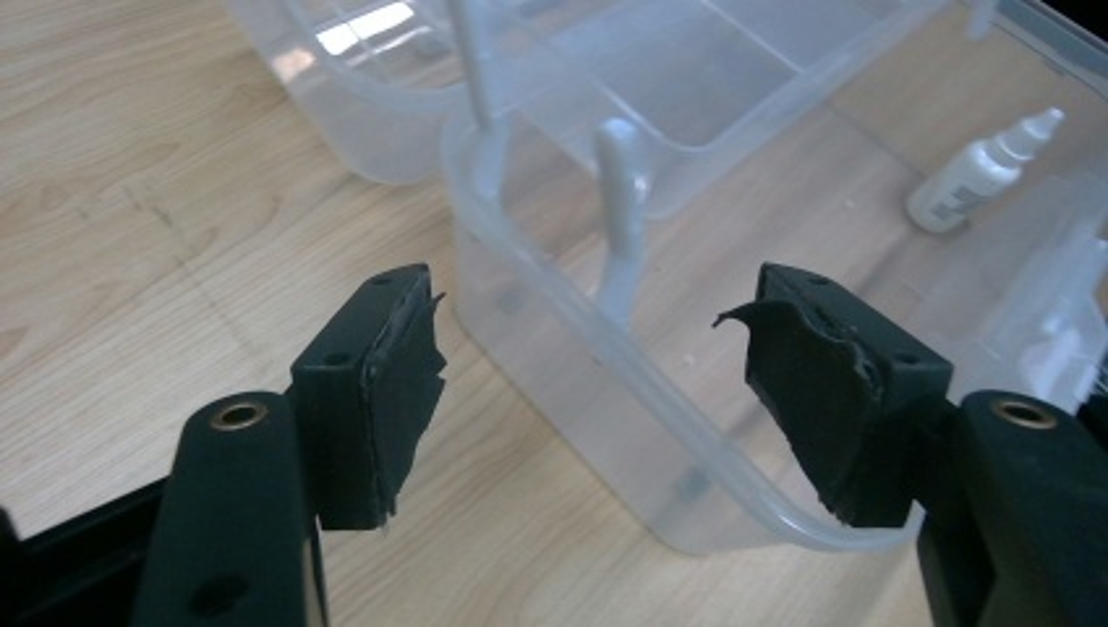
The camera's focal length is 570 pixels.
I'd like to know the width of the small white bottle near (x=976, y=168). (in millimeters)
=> 31mm
